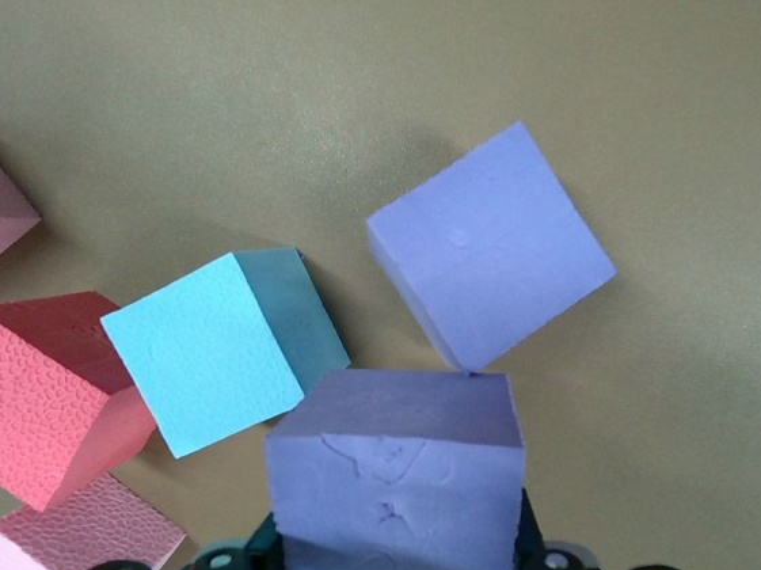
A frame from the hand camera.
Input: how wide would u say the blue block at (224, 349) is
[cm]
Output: Around 7.9 cm.
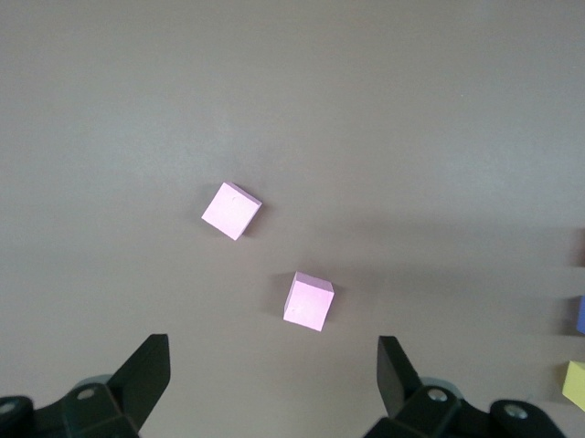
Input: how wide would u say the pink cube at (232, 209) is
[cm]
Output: Around 5.9 cm.
